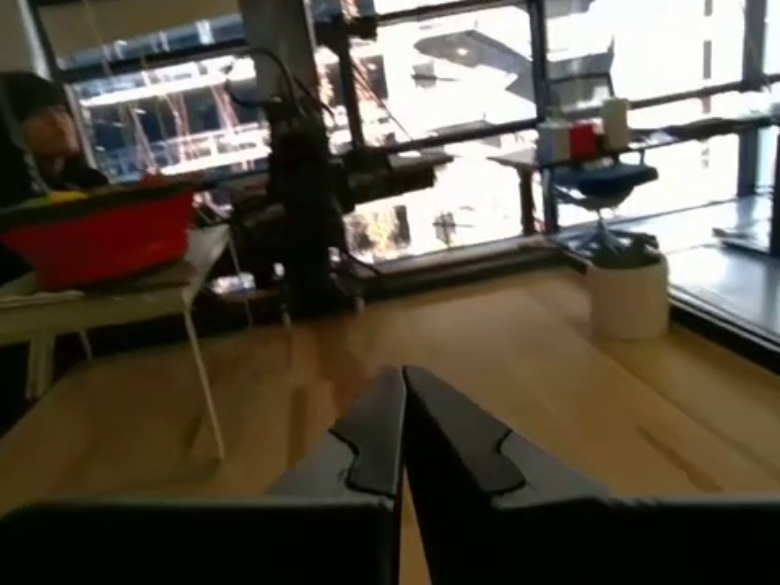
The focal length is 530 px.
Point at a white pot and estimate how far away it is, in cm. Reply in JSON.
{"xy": [628, 291], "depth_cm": 51.0}
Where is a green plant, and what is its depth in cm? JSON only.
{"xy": [619, 254], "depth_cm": 53.4}
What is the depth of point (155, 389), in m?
0.609
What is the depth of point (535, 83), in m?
3.774
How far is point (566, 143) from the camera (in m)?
2.331
